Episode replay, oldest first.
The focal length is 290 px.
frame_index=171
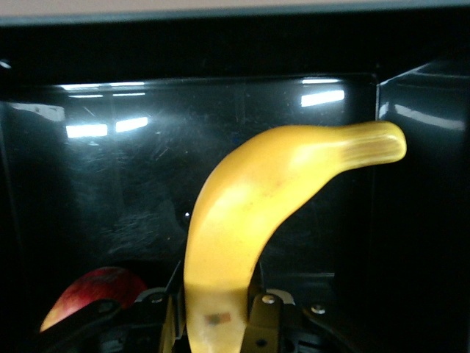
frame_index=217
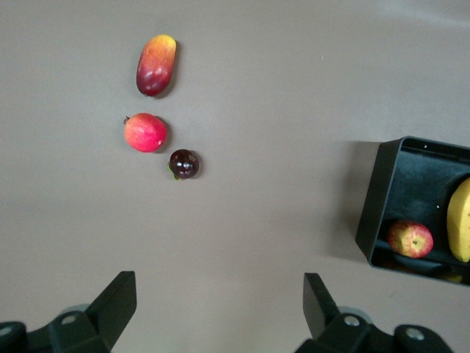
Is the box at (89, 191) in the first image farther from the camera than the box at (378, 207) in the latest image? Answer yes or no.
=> no
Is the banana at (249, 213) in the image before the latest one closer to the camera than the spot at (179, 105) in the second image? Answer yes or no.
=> yes
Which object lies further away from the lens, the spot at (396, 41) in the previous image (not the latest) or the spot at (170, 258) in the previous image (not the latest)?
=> the spot at (170, 258) in the previous image (not the latest)
